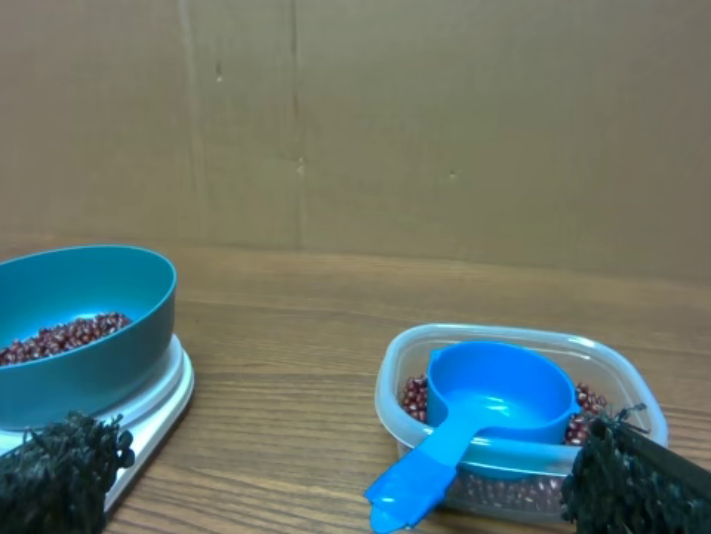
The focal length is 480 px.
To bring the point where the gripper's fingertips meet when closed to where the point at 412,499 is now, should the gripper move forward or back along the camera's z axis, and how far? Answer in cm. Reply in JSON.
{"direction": "forward", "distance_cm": 10.5}

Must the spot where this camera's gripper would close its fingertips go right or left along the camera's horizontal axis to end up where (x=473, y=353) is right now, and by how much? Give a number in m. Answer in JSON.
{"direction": "right", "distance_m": 0.081}

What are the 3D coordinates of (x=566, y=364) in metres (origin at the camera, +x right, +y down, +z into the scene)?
(0.147, 0.068, 0.335)

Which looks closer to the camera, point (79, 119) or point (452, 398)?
point (452, 398)

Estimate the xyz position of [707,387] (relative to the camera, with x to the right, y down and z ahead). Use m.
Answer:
(0.293, 0.100, 0.399)

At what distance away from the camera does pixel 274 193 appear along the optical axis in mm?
634

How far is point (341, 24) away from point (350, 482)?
18.64 inches

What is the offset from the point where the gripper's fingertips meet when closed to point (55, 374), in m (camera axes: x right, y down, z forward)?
(-0.167, 0.026, 0.171)

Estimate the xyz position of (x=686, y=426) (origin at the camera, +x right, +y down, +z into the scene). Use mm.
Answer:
(247, 119, 358)

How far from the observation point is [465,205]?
59.9 centimetres

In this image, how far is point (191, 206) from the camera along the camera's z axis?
2.171ft

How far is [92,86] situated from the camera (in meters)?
0.616

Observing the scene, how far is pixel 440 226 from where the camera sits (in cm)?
61.5

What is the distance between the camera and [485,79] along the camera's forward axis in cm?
53.9

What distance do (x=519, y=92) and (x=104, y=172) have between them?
552 millimetres

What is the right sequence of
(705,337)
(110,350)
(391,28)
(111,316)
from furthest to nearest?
(391,28) → (705,337) → (111,316) → (110,350)

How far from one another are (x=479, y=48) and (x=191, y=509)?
513mm

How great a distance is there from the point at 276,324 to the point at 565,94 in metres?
0.402

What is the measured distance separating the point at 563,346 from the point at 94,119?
0.630 m

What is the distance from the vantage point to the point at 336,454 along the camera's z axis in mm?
334

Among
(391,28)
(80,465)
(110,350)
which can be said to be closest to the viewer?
(80,465)

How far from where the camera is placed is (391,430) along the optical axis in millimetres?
265

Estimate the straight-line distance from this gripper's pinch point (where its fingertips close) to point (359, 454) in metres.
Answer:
0.257

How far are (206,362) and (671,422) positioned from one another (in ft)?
1.241

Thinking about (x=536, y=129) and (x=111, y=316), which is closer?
(x=111, y=316)

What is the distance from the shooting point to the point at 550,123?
546 millimetres

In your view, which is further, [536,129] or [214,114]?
[214,114]
